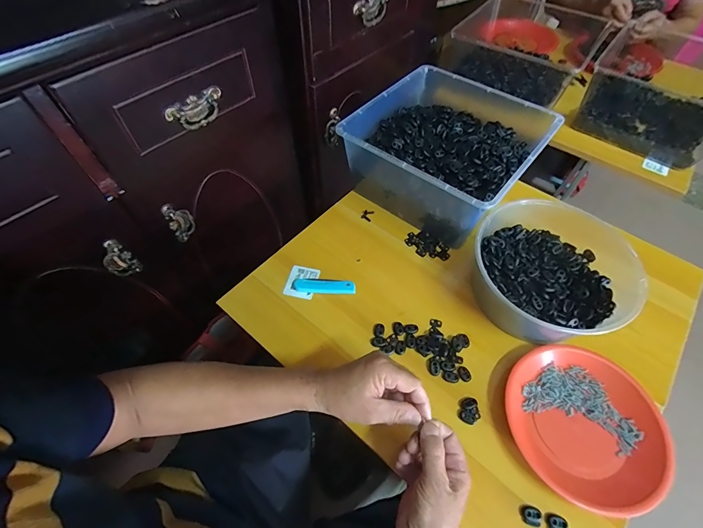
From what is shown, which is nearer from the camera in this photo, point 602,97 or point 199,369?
point 199,369

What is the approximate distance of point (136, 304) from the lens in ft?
2.23

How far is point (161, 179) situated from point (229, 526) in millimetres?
489

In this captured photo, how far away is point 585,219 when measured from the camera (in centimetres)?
55.2

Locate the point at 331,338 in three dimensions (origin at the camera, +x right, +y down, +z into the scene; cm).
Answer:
(-3.1, 11.4, 52.3)

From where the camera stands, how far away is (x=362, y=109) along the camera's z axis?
2.071 ft

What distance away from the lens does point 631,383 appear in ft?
1.51

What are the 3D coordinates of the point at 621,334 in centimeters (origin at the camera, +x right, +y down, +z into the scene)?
(41.0, 10.7, 52.0)

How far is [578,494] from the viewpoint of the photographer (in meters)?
0.41

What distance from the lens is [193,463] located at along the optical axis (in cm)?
50.7

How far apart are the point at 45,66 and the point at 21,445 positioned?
0.34 meters

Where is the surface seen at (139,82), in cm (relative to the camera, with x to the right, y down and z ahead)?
(-25.8, -22.1, 41.9)

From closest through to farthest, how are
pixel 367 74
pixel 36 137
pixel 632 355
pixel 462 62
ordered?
pixel 36 137, pixel 632 355, pixel 367 74, pixel 462 62

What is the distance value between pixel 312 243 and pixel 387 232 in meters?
0.14

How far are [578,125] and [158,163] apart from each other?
926mm

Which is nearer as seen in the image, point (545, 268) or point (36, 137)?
point (36, 137)

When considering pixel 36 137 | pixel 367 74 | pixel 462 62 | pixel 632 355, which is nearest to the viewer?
pixel 36 137

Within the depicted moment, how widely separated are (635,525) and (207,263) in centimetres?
132.0

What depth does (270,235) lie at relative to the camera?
2.455 ft

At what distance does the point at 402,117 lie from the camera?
700 millimetres

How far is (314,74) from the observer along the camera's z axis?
597 mm

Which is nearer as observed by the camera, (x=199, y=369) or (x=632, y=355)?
(x=199, y=369)

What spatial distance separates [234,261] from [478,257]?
506 millimetres
